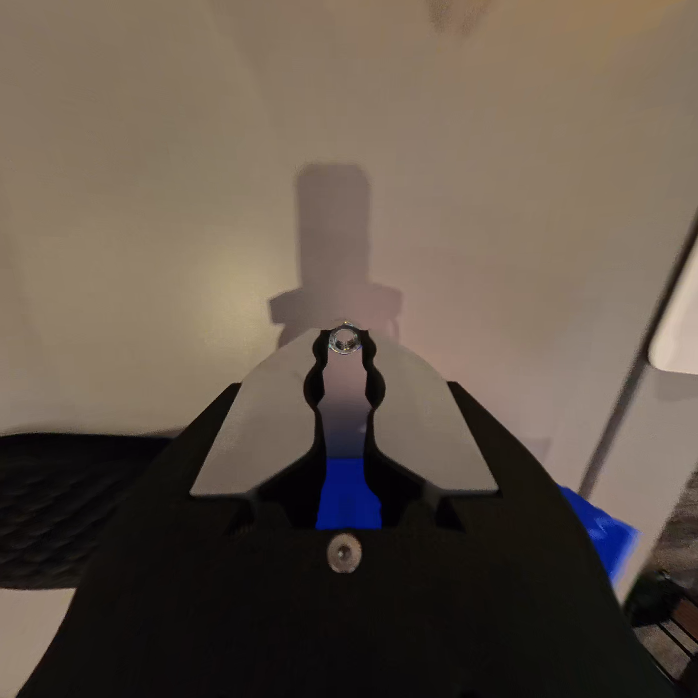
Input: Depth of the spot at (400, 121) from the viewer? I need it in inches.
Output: 7.8
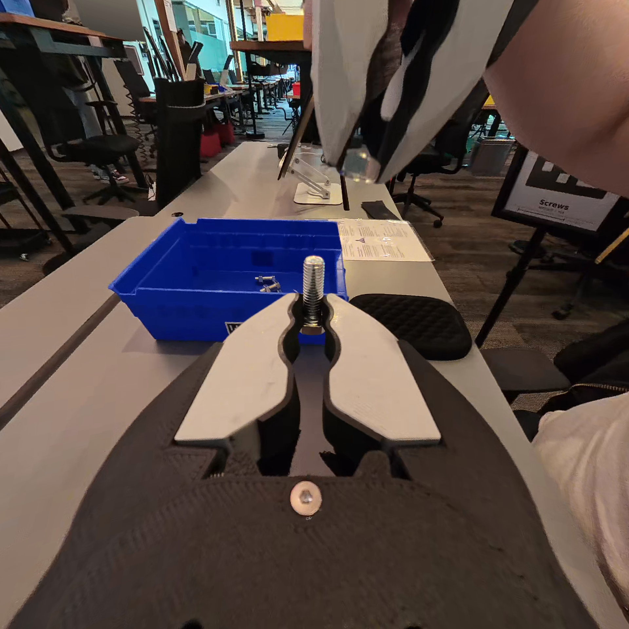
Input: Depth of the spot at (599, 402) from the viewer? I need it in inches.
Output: 13.2
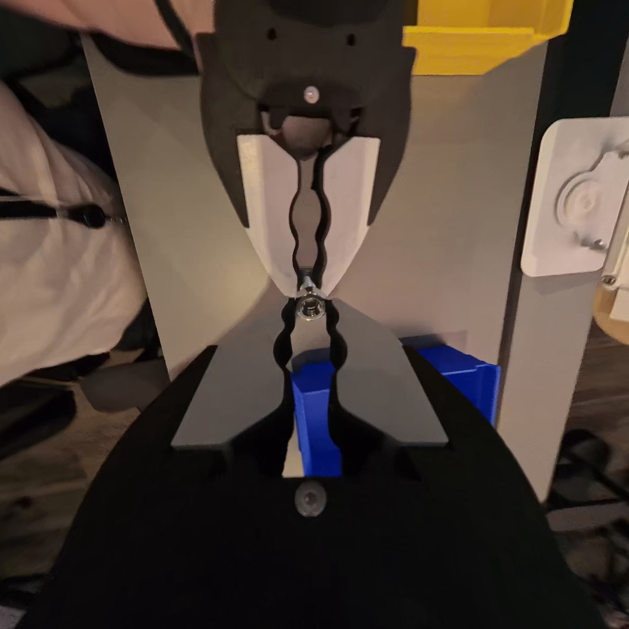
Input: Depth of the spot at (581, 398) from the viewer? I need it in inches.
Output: 59.1
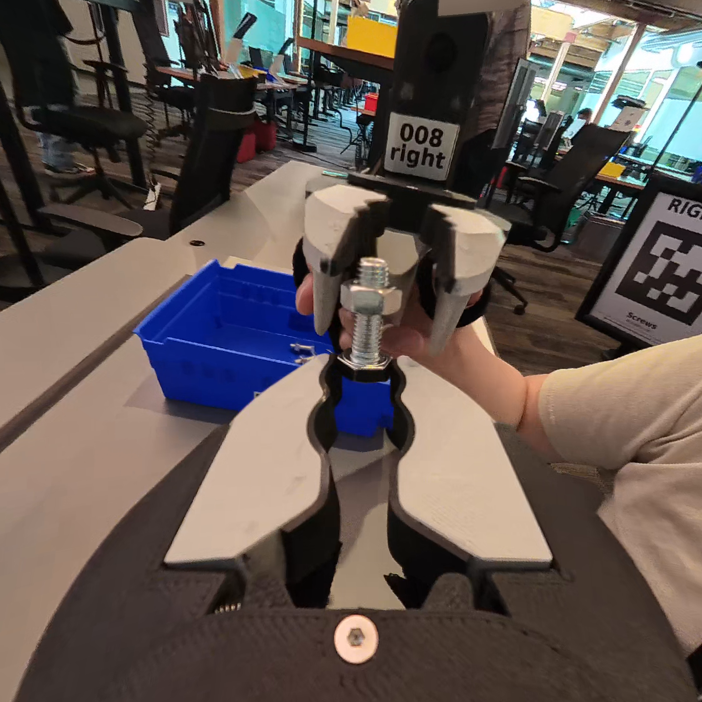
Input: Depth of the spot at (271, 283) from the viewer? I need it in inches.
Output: 22.6
